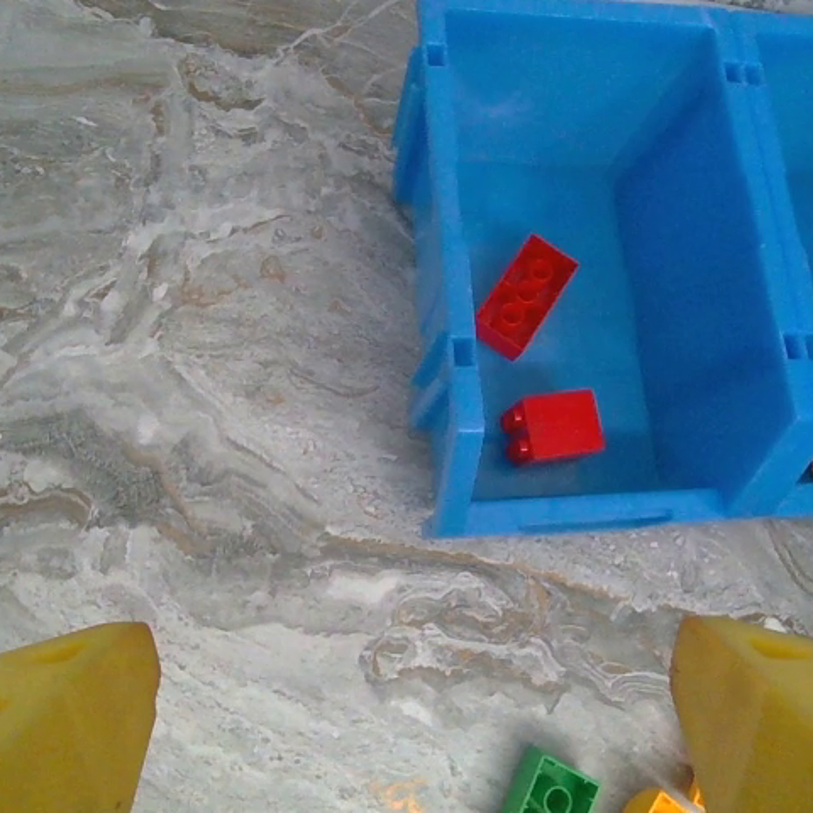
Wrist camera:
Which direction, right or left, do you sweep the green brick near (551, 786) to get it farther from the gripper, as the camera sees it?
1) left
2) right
2
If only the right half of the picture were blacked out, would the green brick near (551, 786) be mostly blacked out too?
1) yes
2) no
1
